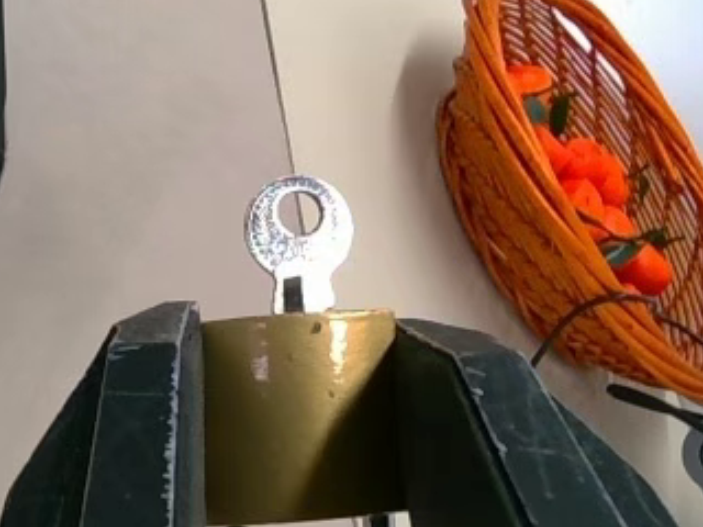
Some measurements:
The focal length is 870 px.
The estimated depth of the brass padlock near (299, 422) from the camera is 93 mm.
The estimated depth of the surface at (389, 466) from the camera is 98 mm.
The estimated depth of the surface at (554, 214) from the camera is 399 mm.
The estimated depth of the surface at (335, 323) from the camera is 96 mm.
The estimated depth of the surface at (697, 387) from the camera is 445 mm.
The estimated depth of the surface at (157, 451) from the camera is 71 mm.
